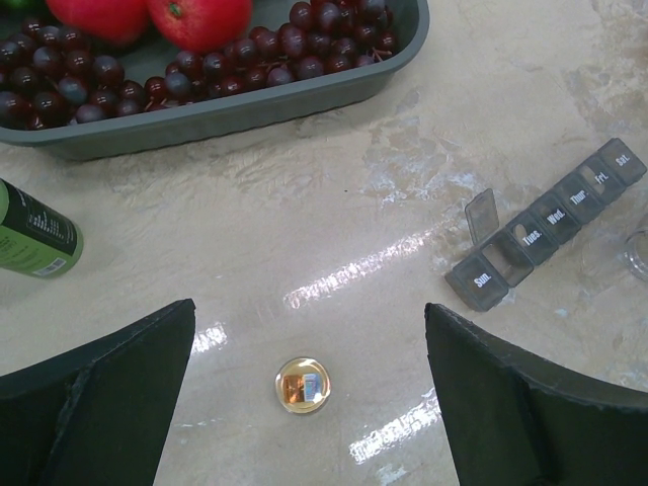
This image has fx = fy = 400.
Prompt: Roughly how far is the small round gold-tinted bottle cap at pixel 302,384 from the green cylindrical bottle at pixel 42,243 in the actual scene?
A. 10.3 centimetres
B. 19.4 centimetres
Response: B

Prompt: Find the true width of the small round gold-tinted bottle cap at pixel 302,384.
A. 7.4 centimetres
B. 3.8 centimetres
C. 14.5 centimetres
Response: B

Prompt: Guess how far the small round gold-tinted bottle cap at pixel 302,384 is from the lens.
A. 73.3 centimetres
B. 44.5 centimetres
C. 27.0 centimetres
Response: C

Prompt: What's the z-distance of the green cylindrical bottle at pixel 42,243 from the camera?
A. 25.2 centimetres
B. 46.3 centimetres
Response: A

